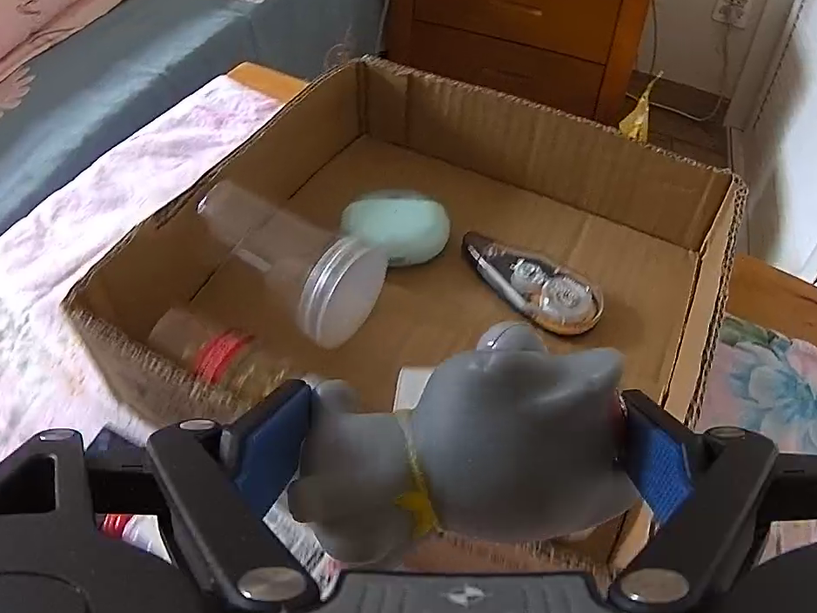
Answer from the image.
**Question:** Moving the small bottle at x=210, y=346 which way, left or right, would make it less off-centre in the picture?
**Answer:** right

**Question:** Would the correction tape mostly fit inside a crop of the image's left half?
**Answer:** no

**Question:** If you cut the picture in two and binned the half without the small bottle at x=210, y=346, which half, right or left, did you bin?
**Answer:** right

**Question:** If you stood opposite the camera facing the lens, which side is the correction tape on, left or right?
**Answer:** left

